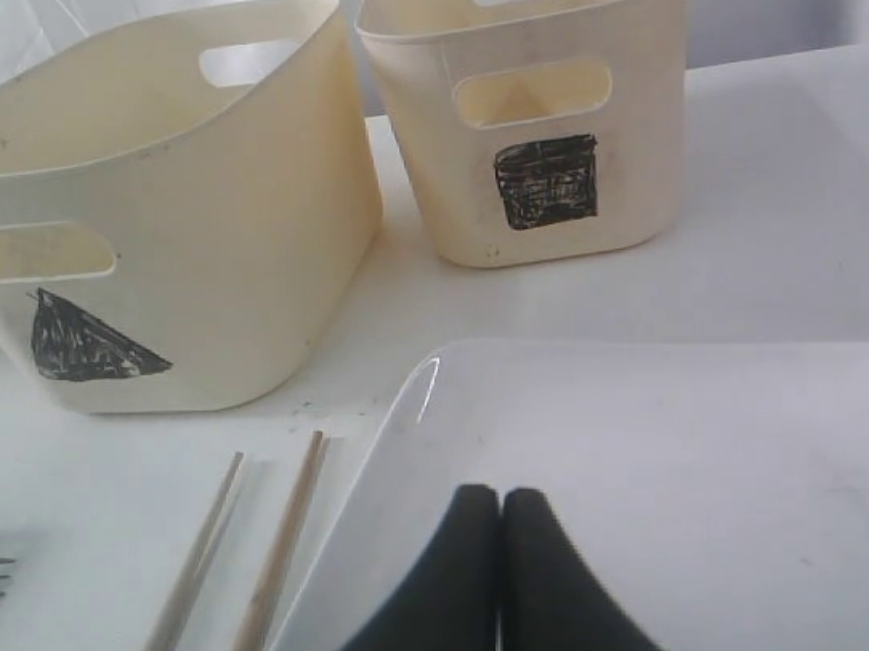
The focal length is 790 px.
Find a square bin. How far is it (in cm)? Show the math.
Location: (550, 121)
Edge pixels: (390, 121), (683, 121)
Size in pixels = 683 - 390 = 293 px
Real size ~ 15.7 cm
Depth = focal length * real size / size in pixels = 790 * 15.7 / 293 = 42.3 cm
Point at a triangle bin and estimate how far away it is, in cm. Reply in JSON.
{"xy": [198, 250], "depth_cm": 35.6}
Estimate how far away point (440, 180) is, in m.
0.44
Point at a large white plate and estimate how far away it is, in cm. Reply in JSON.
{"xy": [709, 457], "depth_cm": 32.6}
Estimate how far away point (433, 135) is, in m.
0.41
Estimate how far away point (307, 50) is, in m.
0.41
